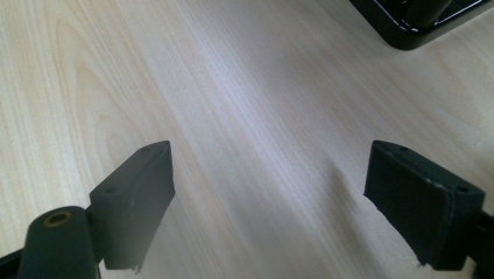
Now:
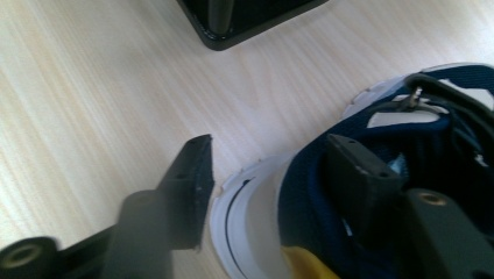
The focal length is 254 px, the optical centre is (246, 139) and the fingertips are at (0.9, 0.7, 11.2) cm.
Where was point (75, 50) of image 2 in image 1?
[231, 59]
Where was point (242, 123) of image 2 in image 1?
[459, 146]
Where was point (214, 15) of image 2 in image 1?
[421, 1]
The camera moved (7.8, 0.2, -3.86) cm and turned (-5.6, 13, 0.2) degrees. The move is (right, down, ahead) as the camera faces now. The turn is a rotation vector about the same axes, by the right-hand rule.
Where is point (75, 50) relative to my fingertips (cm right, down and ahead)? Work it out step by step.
In image 1: (231, 59)
Lens distortion: small
Without the rotation = (231, 59) rotated by (5.6, -13, -0.2) degrees = (169, 27)
Shift in x = 169 - 75 = 94 px
Pixels from centre = 169 - 246 = -77 px
Depth = (focal length * move right - pixels from centre * move ahead) / shift = (254 * 7.8 - (-77) * (-3.86)) / 94 = (1981.2 - 297.22) / 94 = 1683.98 / 94 = 17.9 cm
Right of the camera ~ -12.2 cm
Down from the camera ~ -6.3 cm
Offset = (right, down, depth) - fingertips = (-12.2, -6.3, 17.9) - (0.9, 0.7, 11.2) = (-13.1, -7.0, 6.7) cm
Would the fingertips close on that exact spot? no
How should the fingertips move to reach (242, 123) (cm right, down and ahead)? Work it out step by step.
In image 1: (459, 146)
Lens distortion: small
Without the rotation = (459, 146) rotated by (5.6, -13, -0.2) degrees = (376, 121)
Shift in x = 376 - 242 = 134 px
Pixels from centre = 376 - 246 = 130 px
Depth = (focal length * move right - pixels from centre * move ahead) / shift = (254 * 7.8 - 130 * (-3.86)) / 134 = (1981.2 - (-501.8)) / 134 = 2483 / 134 = 18.5 cm
Right of the camera = (x - centre x) * depth / focal length = (242 - 246) * 18.5 / 254 = -0.3 cm
Down from the camera = (y - centre y) * depth / focal length = (123 - 139) * 18.5 / 254 = -1.2 cm
Offset = (right, down, depth) - fingertips = (-0.3, -1.2, 18.5) - (0.9, 0.7, 11.2) = (-1.2, -1.9, 7.3) cm
Would the fingertips close on that exact spot? no
